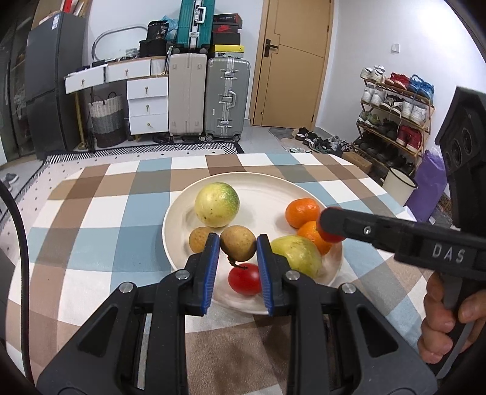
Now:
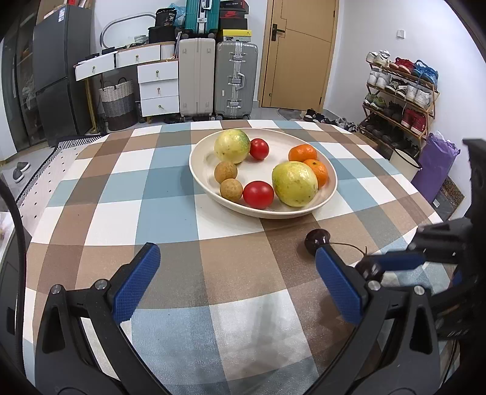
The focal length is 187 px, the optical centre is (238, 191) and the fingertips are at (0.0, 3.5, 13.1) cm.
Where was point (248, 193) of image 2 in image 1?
[233, 280]
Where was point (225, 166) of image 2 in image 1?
[206, 234]
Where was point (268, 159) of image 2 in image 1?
[262, 213]
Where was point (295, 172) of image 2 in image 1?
[296, 257]
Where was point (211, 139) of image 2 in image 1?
[192, 192]
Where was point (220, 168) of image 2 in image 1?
[199, 238]
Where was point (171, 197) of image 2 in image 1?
[144, 272]
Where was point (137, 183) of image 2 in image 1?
[107, 245]
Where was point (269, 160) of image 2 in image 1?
[262, 215]
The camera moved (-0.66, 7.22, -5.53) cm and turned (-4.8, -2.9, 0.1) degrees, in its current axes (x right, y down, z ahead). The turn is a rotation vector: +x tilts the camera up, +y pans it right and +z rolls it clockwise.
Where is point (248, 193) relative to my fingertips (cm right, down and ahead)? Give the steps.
Same point in image 1: (233, 280)
Lens distortion: too large to triangulate
Estimated depth ≈ 23.3 cm
Right of the camera = (x - centre x) · depth / focal length = (248 - 238) · 23.3 / 187 = 1.2 cm
Down from the camera = (y - centre y) · depth / focal length = (193 - 191) · 23.3 / 187 = 0.2 cm
From the fingertips = (right, down, depth) - fingertips = (1.2, 0.2, 23.3) - (0.0, 3.5, 13.1) = (1.2, -3.3, 10.2) cm
Between the fingers? no
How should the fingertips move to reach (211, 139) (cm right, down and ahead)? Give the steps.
Same point in image 1: (192, 192)
Lens distortion: small
Without the rotation = (192, 192) rotated by (4.8, 2.9, -0.1) degrees = (202, 176)
Disparity in y = 176 - 139 = 37 px
Pixels from centre = 176 - 191 = -15 px
Depth = (focal length · move down - pixels from centre · move ahead) / disparity = (187 · 7.22 - (-15) · (-5.53)) / 37 = (1350.14 - 82.95) / 37 = 1267.19 / 37 = 34.2 cm
Right of the camera ≈ -5.0 cm
Down from the camera ≈ -9.7 cm
From the fingertips = (right, down, depth) - fingertips = (-5.0, -9.7, 34.2) - (0.0, 3.5, 13.1) = (-5.0, -13.2, 21.1) cm
Between the fingers? no
